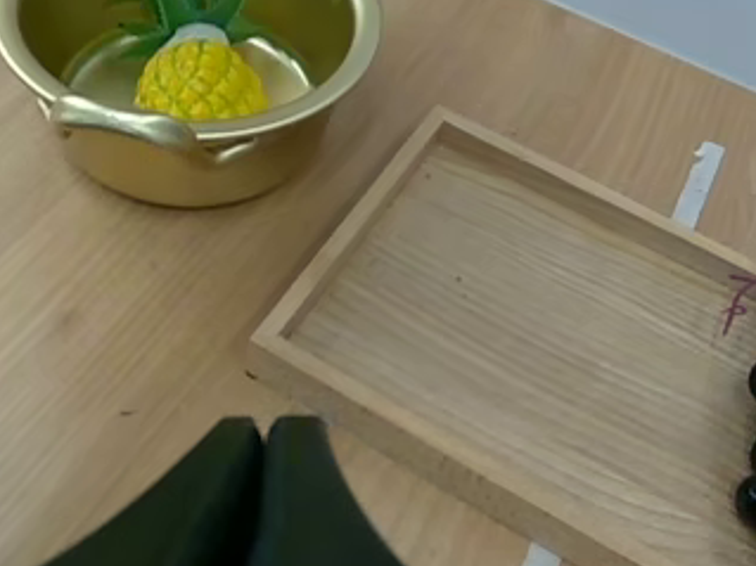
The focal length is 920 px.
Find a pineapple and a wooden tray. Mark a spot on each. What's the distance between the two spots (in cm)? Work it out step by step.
Pineapple: pixel (195, 79), depth ≈ 38.7 cm
Wooden tray: pixel (501, 318), depth ≈ 38.8 cm
Offset across the image ≈ 16.3 cm
Depth offset = 38.8 - 38.7 = 0.1 cm
Distance = sqrt(offset across the image^2 + depth offset^2) = sqrt(16.3^2 + 0.1^2) = 16.3 cm
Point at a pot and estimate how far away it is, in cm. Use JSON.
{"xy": [60, 10], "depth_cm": 42.7}
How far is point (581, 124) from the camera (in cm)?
48.6
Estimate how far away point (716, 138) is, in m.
0.494
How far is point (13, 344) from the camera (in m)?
0.359
